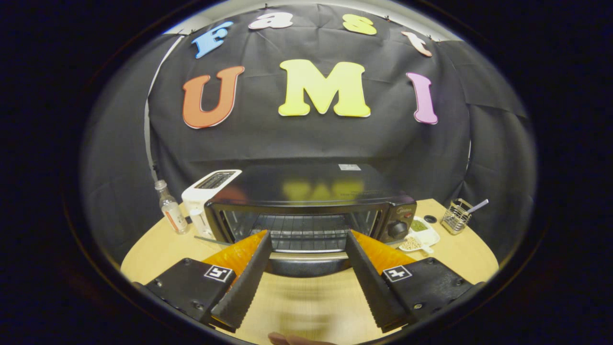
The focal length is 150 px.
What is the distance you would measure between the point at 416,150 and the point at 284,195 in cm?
62.4

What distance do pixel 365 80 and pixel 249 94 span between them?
469mm

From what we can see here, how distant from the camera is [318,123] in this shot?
0.533 metres

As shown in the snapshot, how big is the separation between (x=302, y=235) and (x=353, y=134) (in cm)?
43.1

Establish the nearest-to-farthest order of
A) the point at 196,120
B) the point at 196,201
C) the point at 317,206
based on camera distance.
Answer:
the point at 317,206 < the point at 196,201 < the point at 196,120

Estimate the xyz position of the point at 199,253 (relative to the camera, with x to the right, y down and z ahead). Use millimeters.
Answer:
(-289, 234, 266)

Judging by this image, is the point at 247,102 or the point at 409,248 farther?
the point at 247,102

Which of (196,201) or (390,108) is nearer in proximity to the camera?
(196,201)

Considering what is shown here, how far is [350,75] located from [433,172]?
638 millimetres

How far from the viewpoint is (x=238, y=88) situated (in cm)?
46.6

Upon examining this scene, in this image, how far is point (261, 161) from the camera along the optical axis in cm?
55.0

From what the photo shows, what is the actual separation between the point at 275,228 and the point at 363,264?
0.305 meters

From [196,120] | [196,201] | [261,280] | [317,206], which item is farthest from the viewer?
[196,120]

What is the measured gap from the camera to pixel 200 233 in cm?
30.7

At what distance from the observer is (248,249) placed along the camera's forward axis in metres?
0.106

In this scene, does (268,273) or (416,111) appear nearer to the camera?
(268,273)

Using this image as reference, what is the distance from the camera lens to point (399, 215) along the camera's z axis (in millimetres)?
194

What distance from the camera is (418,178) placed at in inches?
23.28

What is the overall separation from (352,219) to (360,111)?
1.450 feet

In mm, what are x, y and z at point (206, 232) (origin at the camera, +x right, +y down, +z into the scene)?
(-265, 166, 296)

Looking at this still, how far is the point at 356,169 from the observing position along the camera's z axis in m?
0.345

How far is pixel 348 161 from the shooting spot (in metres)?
0.565

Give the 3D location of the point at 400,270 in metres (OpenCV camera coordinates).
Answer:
(0.052, 0.064, 0.060)
